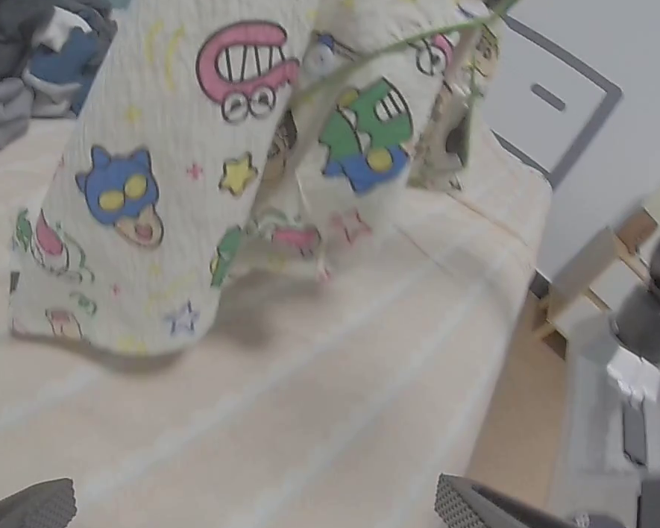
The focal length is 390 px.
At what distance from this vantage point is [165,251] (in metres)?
0.196

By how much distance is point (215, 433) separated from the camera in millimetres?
260

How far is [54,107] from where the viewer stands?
0.447 metres

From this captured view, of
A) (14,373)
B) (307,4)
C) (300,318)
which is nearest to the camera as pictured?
(307,4)

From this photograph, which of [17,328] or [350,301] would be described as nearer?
[17,328]

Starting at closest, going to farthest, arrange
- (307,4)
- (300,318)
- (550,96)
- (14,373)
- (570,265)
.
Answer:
(307,4)
(14,373)
(300,318)
(550,96)
(570,265)

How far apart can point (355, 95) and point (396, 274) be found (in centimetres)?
35.9

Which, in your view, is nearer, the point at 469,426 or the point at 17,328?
the point at 17,328

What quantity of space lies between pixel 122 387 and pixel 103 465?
2.47 inches

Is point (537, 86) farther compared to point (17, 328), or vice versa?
point (537, 86)

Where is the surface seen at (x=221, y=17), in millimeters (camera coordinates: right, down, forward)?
(-40, -102, 139)

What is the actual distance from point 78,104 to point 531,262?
89.3cm

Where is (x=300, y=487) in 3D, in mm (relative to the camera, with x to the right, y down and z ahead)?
(-17, 165, 258)

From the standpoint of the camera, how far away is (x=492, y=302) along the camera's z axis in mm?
585

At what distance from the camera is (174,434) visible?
0.805 ft

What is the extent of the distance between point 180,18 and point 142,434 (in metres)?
0.255

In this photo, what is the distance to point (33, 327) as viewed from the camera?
8.88 inches

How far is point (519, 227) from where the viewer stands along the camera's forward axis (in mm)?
873

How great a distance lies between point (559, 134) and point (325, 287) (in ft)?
4.583

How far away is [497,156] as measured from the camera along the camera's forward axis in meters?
1.246

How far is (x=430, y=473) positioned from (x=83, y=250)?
1.083 feet

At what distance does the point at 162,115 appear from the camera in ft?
0.511

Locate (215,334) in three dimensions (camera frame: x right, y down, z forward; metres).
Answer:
(-0.100, 0.062, 0.324)
